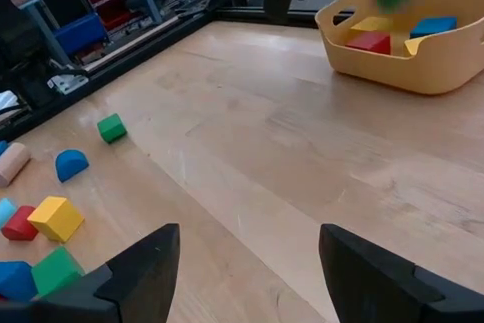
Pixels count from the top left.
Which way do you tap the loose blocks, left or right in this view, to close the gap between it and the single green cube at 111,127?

right

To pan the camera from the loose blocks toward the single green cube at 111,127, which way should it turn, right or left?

right

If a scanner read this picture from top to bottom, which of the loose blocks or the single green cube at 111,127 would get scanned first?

the single green cube

